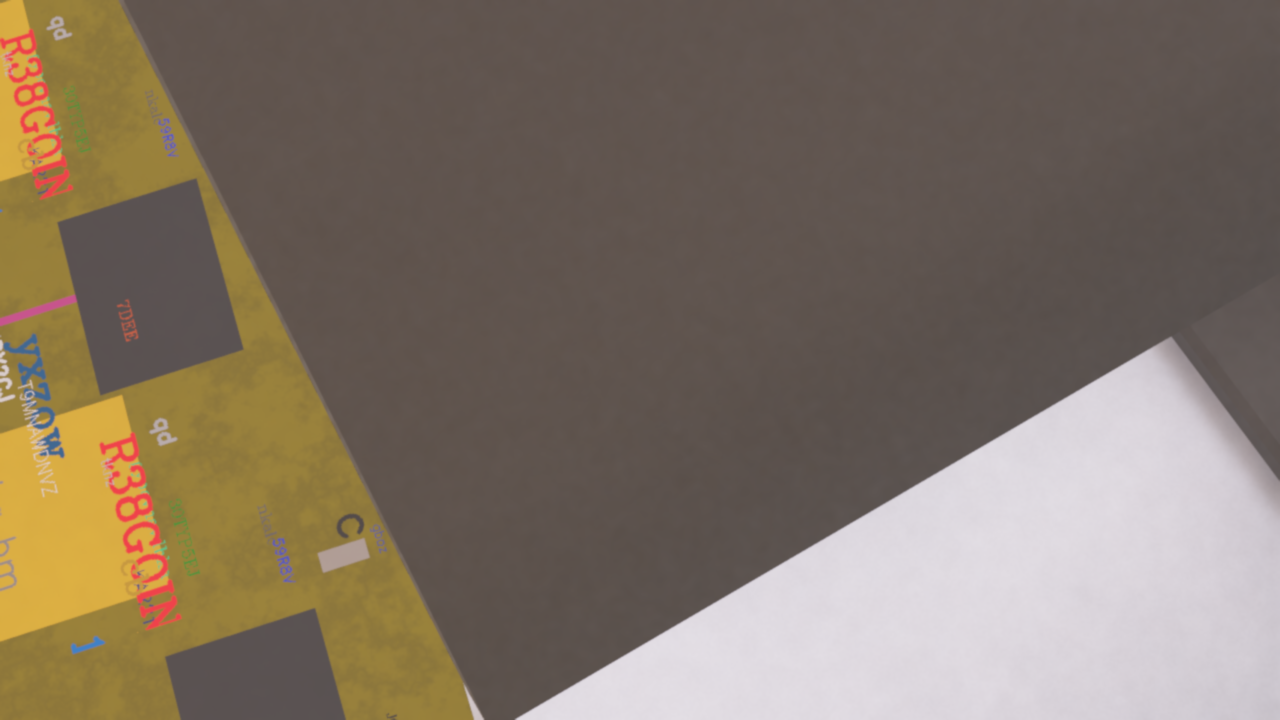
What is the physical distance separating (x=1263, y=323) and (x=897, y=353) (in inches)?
7.04

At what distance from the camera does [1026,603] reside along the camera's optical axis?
53.1 cm

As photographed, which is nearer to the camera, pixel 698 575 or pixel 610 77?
pixel 610 77

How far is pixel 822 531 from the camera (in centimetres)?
44.0

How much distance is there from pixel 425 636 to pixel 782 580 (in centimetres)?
72.3

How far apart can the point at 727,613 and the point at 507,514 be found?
0.183m

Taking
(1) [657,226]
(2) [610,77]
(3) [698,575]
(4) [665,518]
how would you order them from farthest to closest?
(3) [698,575] → (4) [665,518] → (1) [657,226] → (2) [610,77]

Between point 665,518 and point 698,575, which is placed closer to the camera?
point 665,518

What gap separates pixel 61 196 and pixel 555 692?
0.976m

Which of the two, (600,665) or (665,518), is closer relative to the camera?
(665,518)

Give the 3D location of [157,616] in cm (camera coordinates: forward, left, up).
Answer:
(125.8, 23.6, -12.6)

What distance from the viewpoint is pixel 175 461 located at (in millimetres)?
1290

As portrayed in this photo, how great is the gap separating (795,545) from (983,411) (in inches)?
1.55

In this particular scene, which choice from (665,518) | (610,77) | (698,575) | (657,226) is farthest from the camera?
(698,575)

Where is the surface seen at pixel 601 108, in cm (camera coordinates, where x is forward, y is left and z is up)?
(27.7, 0.4, 2.7)

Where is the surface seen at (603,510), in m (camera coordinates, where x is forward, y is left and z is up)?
(0.377, 0.005, -0.022)

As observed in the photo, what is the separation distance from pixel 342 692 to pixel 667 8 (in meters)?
0.998

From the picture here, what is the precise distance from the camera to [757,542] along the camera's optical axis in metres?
0.426

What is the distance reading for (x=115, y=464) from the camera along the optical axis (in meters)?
1.292

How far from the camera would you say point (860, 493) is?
17.07 inches

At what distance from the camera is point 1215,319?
21.33 inches

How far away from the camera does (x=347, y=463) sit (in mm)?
1282

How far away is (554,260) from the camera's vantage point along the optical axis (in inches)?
11.86
